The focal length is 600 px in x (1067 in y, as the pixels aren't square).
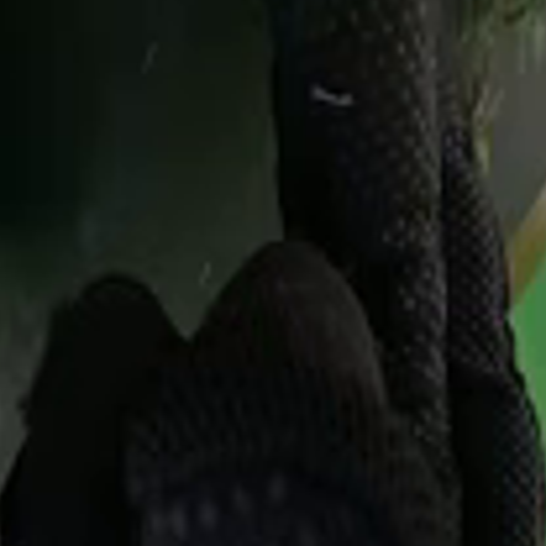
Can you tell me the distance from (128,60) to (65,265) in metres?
0.025

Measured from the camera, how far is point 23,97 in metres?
0.092

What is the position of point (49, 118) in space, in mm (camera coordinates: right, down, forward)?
(-34, -13, 96)

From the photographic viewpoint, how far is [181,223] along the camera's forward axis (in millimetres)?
128

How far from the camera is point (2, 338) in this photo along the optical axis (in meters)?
0.108

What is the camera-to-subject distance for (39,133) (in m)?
0.096

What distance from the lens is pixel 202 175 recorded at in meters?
0.126

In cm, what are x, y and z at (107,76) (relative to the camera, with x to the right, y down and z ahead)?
(-2.6, -1.8, 10.1)

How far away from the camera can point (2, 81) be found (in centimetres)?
8.9

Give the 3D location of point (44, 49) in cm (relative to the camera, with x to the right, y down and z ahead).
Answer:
(-3.3, -1.8, 9.1)

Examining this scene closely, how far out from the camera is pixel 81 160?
104 millimetres

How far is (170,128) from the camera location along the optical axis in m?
0.115

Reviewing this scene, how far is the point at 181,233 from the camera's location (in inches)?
5.08
